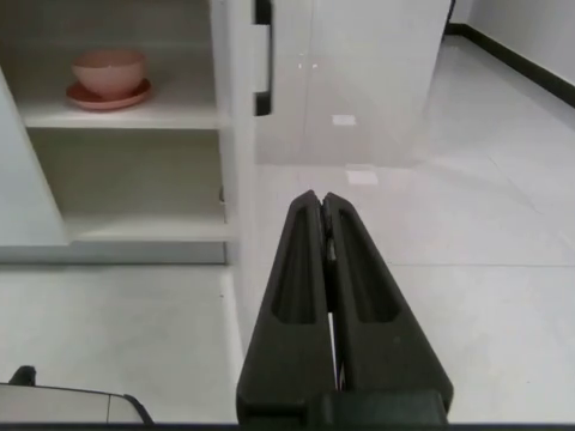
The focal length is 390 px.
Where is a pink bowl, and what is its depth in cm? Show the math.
Location: (108, 70)
Edge pixels: (74, 74), (144, 74)
Apparent size = 144 - 74 = 70 px
True size ≈ 12.8 cm
Distance = focal length × true size / apparent size = 390 × 12.8 / 70 = 71.3 cm
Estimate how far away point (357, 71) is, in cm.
126.9
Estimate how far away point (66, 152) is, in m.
1.124
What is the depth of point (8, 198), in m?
0.808
